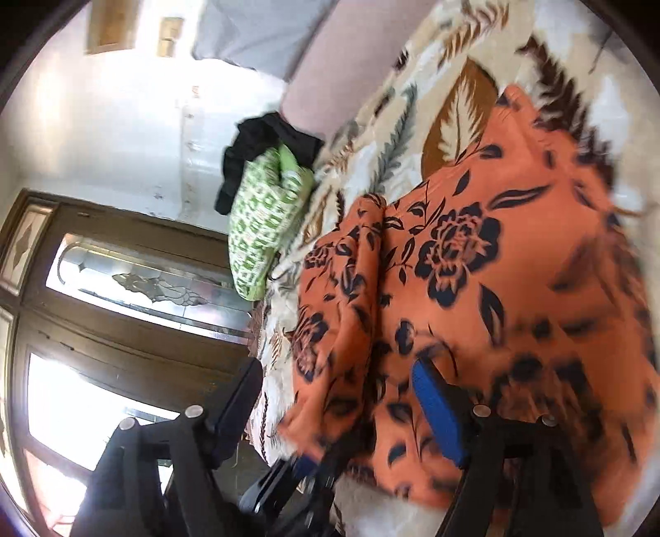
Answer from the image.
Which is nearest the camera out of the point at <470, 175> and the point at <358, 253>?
point at <470, 175>
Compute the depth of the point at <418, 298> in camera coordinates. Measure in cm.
18.2
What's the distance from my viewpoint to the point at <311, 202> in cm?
64.9
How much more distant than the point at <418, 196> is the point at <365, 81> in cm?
16.4
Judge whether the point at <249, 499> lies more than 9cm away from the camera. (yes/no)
Yes.
